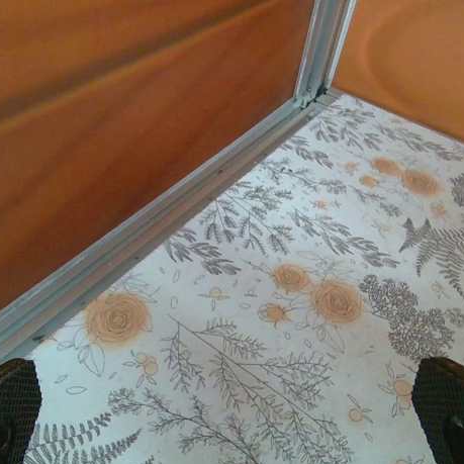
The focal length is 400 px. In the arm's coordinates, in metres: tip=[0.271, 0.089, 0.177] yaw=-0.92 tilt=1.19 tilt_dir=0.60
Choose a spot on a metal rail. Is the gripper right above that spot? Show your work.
Metal rail: pixel (188, 207)
Where the gripper would land: below the picture
Gap right in the picture ≈ -0.015 m
Gap up in the picture ≈ 0.236 m
Picture right, in the arm's axes = (cos(yaw), sin(yaw)) = (cos(-0.92), sin(-0.92)) = (0.606, -0.796)
Picture up, in the arm's axes = (-sin(yaw), cos(yaw)) = (0.796, 0.606)
Move = gap right × picture right + gap up × picture up = -0.015 × (0.606, -0.796) + 0.236 × (0.796, 0.606) = (0.179, 0.155) m
New position = tip + move = (0.271, 0.089) + (0.179, 0.155) = (0.450, 0.244) m
Distance to move = √(0.179² + 0.155²) = 0.237 m
Lined up (within 0.02 m)? 0.237 ≥ 0.02, so no
